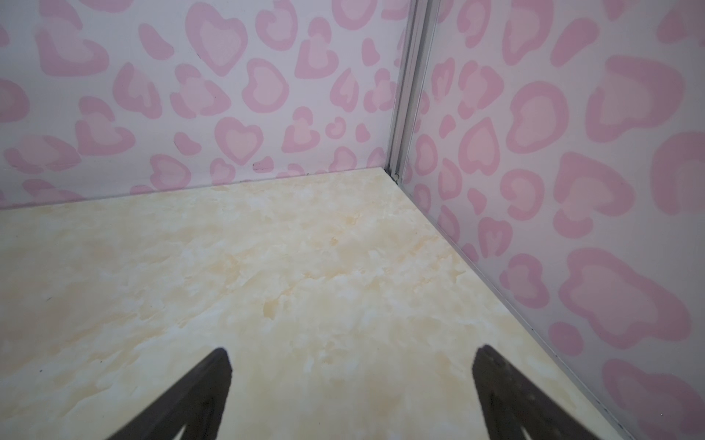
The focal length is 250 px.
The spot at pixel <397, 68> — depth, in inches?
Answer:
17.1 inches from the camera.
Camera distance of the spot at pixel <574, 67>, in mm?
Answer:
The depth is 239 millimetres.
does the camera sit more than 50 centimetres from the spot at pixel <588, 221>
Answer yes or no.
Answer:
No.
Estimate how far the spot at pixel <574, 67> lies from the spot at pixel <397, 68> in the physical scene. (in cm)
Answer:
Around 26.3 centimetres, point to point.
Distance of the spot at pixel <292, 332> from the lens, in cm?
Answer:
It's about 23.0 centimetres away.
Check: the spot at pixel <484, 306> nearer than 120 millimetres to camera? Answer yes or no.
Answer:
No.
